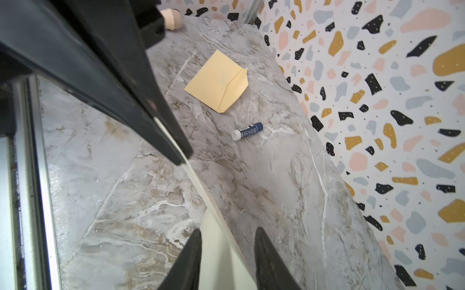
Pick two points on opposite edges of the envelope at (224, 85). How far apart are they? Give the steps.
Actual span ≈ 14.4 cm
Opposite edges: (200, 69), (240, 96)
Apparent span = sqrt((240 - 200)^2 + (96 - 69)^2) = 48 px
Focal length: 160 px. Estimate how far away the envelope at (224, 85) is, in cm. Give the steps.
Distance from the camera = focal length * actual span / apparent span = 160 * 14.4 / 48 = 48.0 cm
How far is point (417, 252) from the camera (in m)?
0.46
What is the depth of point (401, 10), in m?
0.39
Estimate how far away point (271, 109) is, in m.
0.55
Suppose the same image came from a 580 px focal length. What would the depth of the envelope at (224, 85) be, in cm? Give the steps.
Distance from the camera = focal length * actual span / apparent span = 580 * 14.4 / 48 = 174.0 cm
